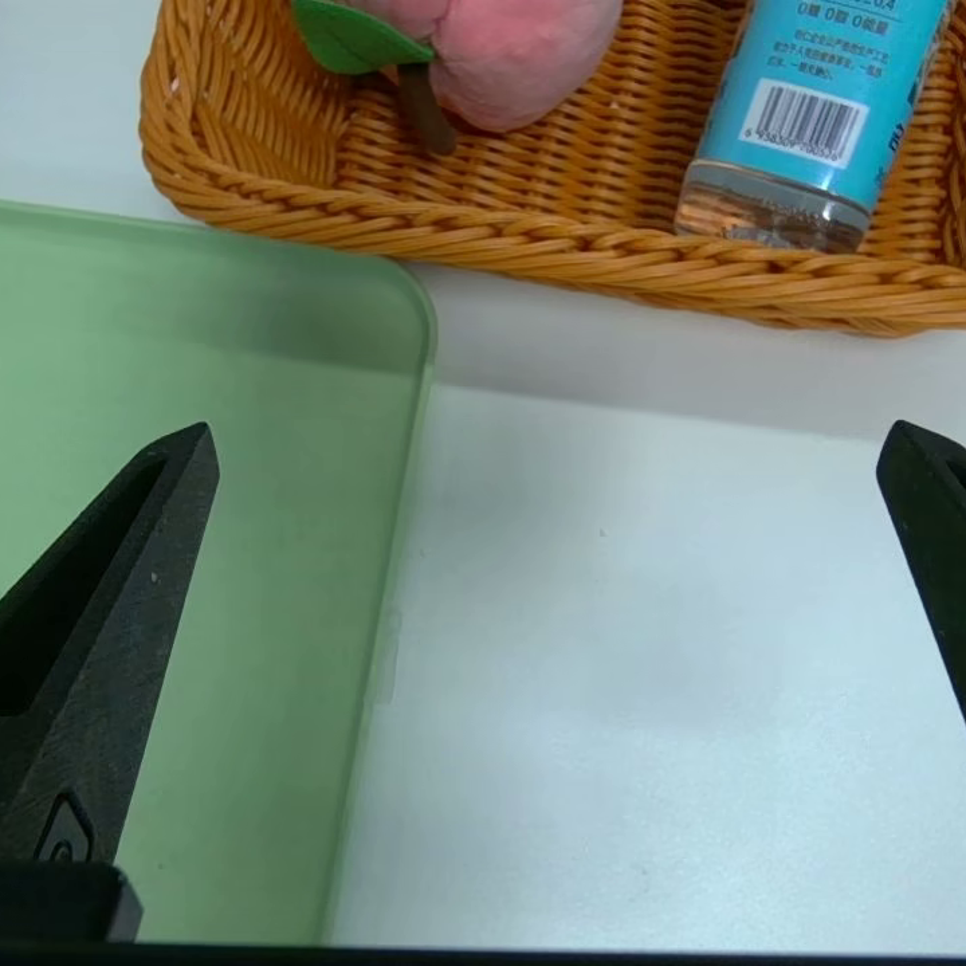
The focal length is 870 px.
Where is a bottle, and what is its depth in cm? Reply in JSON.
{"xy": [829, 62], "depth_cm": 24.5}
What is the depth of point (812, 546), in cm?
30.0
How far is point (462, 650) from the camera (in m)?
0.296
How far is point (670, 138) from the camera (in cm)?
32.5
